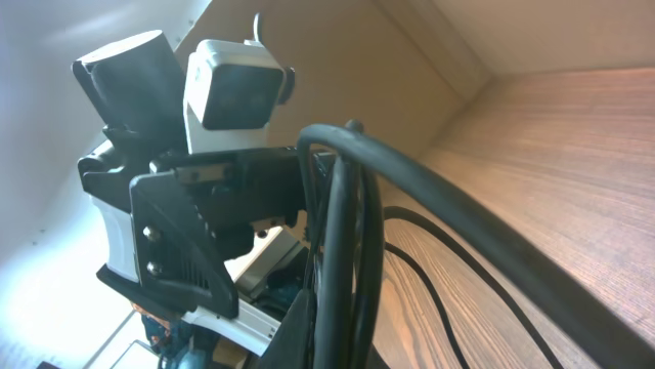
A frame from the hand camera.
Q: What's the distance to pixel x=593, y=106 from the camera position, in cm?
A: about 61.7 centimeters
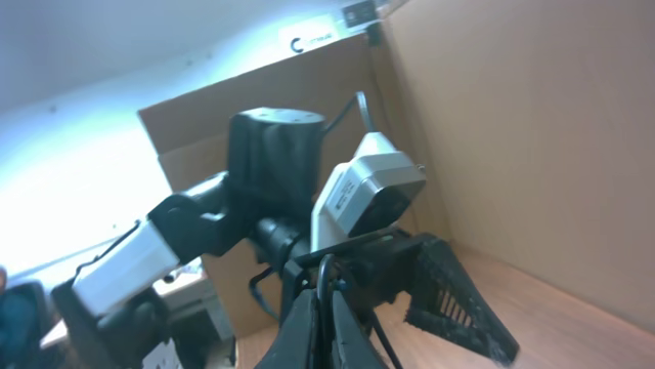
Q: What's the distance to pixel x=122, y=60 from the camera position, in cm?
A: about 212.5 centimeters
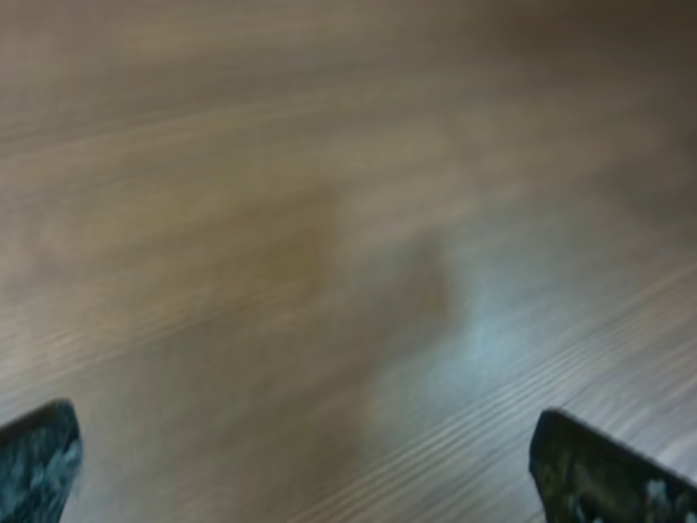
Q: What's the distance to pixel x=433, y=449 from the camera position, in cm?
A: about 30.5 centimeters
